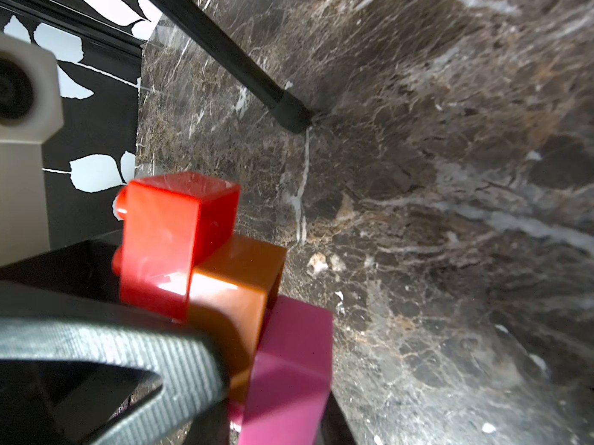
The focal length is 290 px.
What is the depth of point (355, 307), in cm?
15.2
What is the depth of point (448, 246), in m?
0.119
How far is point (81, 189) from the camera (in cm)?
56.4
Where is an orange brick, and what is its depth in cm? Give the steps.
Position in the image: (234, 281)
Endpoints: (189, 303), (261, 324)
Size in pixels = √((261 − 189)² + (324 − 303)²) = 75 px
Real size ≈ 1.9 cm
Depth = focal length × real size ÷ size in pixels = 290 × 1.9 ÷ 75 = 7.3 cm
